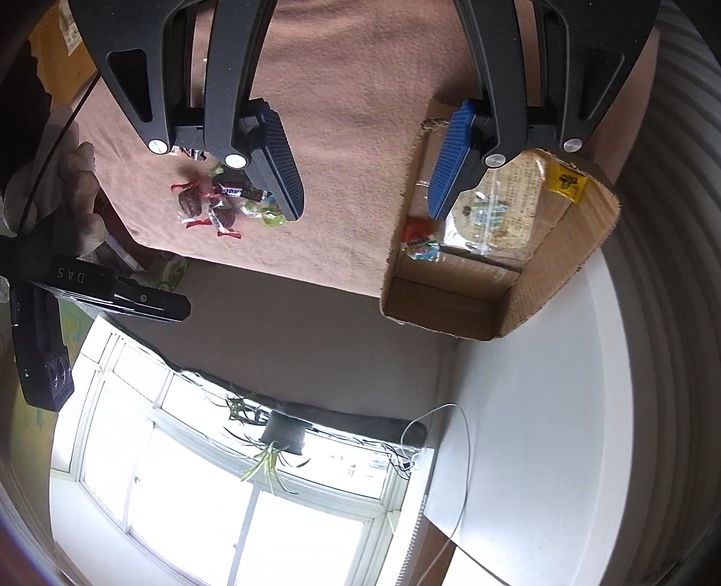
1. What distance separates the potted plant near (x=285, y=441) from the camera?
73.3 cm.
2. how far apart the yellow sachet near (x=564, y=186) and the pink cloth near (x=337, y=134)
21.1 cm.
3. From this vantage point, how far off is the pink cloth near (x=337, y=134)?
22.7 cm.
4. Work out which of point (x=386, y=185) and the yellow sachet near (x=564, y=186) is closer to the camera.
The yellow sachet near (x=564, y=186).
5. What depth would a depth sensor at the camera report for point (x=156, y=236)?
46.7 cm.
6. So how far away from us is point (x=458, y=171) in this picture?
8.2 cm.
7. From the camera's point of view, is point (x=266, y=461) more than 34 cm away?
Yes.
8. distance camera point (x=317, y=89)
19.2 cm.
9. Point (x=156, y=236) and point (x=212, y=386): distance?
59.2 cm.
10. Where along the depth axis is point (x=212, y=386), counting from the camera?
82.8 cm.
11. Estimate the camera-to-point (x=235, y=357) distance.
81.4 cm.
